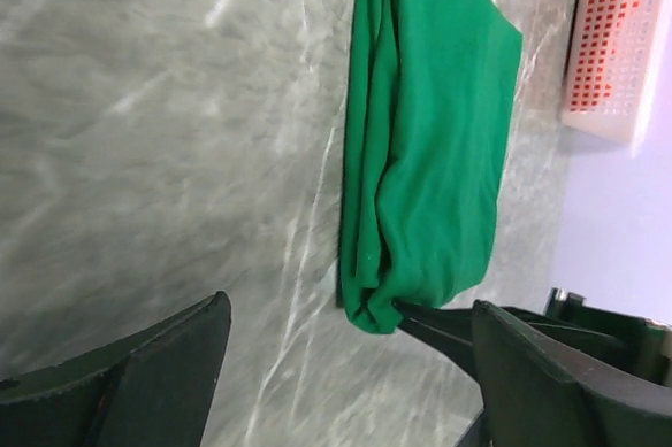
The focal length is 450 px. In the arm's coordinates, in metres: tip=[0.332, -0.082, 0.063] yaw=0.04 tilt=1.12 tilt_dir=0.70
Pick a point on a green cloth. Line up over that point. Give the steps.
Green cloth: pixel (435, 53)
Going straight down, the gripper lands at: (229, 275)
Offset right in the picture ≈ 0.125 m
Offset up in the picture ≈ 0.094 m
Picture right, in the arm's axes = (cos(yaw), sin(yaw)) = (cos(0.04), sin(0.04)) = (0.999, 0.040)
Picture up, in the arm's axes = (-sin(yaw), cos(yaw)) = (-0.040, 0.999)
Move = offset right * picture right + offset up * picture up = 0.125 * (0.999, 0.040) + 0.094 * (-0.040, 0.999) = (0.121, 0.099) m
New position = tip + move = (0.332, -0.082) + (0.121, 0.099) = (0.453, 0.017) m
Length of the move = sqrt(0.121^2 + 0.099^2) = 0.156 m
Already lined up (within 0.02 m)? 0.156 >= 0.02, so no
